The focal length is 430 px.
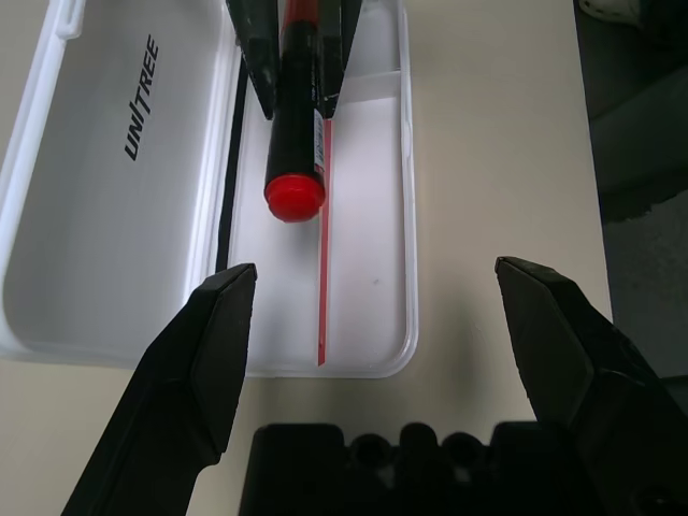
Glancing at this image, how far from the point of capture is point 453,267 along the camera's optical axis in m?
0.179

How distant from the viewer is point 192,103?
0.191 m

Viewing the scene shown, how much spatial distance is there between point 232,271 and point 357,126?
0.123 metres

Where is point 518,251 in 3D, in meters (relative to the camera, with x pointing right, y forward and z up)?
(0.073, 0.177, 0.004)

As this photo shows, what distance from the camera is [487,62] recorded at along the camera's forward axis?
212 mm

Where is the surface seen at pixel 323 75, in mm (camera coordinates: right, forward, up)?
(-8, 158, 69)

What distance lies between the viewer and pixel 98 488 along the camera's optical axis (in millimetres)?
60

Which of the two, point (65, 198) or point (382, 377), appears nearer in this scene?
point (65, 198)

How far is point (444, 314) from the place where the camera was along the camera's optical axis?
0.173 metres

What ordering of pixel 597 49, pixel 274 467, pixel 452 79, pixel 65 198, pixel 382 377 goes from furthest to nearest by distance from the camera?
pixel 597 49
pixel 452 79
pixel 382 377
pixel 65 198
pixel 274 467

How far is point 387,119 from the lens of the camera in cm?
20.7

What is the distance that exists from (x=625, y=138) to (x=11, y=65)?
0.457m

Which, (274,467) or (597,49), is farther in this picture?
(597,49)

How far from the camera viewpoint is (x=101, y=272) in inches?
5.16

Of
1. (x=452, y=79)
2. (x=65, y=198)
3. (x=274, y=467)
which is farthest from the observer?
(x=452, y=79)

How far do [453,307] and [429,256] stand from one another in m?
0.024

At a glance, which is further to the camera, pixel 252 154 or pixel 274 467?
pixel 252 154

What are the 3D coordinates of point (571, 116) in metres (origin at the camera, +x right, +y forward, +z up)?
(0.104, 0.194, 0.067)

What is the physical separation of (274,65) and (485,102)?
0.353ft

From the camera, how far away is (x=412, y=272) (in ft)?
0.585

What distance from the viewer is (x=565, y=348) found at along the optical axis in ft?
0.276

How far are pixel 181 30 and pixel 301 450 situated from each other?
7.22 inches

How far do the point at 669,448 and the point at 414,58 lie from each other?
0.677 feet
